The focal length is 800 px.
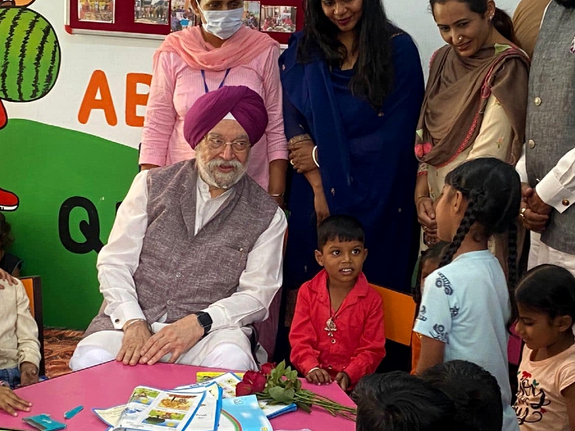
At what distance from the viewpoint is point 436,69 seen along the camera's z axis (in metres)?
3.24

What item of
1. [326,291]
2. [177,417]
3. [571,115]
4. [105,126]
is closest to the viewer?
[177,417]

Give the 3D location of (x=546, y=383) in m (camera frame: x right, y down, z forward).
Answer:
(0.77, 0.50, 2.35)

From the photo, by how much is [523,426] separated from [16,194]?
316 cm

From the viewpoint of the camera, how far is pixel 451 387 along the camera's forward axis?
1.79 meters

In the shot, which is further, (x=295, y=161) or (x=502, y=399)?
(x=295, y=161)

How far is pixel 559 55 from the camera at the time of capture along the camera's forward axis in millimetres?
2646

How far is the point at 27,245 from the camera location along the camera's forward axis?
4.55 m

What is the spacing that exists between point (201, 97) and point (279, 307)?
95 cm

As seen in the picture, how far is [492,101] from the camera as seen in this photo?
297 centimetres

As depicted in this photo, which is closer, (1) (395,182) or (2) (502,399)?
(2) (502,399)

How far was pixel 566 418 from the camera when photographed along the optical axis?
233 centimetres

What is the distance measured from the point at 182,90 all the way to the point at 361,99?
31.9 inches

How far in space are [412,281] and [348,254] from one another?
84cm

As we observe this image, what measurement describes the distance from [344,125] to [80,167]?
1.73m

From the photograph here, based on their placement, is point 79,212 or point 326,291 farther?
point 79,212

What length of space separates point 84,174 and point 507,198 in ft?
9.10

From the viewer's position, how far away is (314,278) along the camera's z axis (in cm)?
317

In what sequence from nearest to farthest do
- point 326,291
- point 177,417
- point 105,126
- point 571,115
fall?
point 177,417, point 571,115, point 326,291, point 105,126

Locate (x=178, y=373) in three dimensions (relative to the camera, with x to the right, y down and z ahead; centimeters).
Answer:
(-31, 45, 232)

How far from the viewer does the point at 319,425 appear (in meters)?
1.97

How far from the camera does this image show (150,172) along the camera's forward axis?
10.5 feet

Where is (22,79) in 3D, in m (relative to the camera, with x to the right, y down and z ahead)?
(-1.45, -0.75, 4.44)
